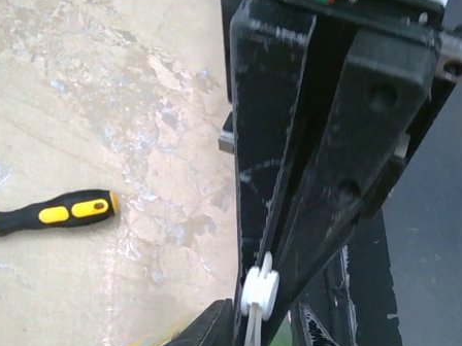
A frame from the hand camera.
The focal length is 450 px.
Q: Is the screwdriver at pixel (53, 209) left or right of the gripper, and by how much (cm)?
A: Left by 18.6 centimetres.
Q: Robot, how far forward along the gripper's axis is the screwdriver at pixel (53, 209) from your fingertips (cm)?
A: 18.3 centimetres.
